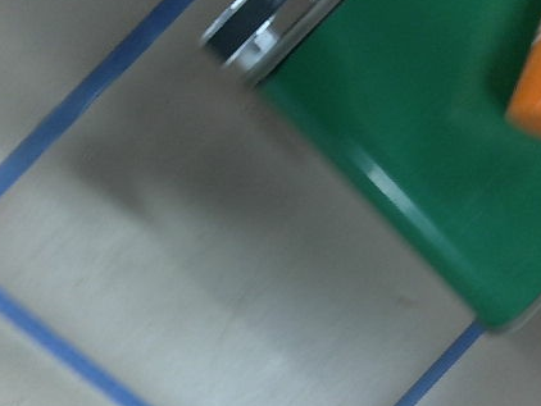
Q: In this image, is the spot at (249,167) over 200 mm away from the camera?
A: yep
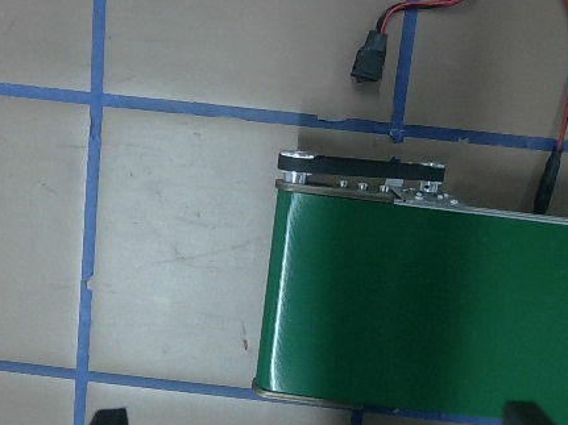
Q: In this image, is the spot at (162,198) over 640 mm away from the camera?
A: nope
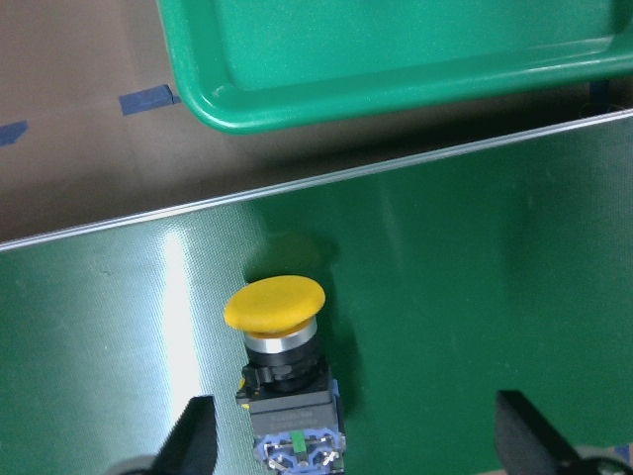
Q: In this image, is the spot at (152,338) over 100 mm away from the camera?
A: yep
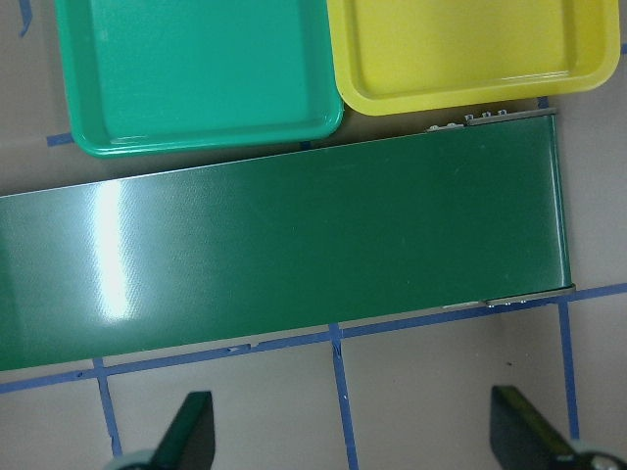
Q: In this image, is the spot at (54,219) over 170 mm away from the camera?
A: yep
